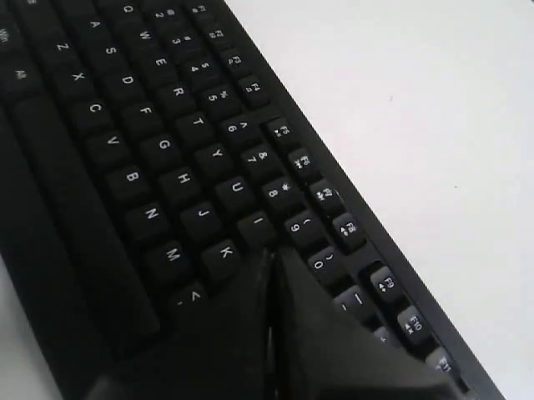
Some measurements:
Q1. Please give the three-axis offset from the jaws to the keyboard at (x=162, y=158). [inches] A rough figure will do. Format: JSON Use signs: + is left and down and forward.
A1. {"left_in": 2, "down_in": -1, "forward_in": 3}

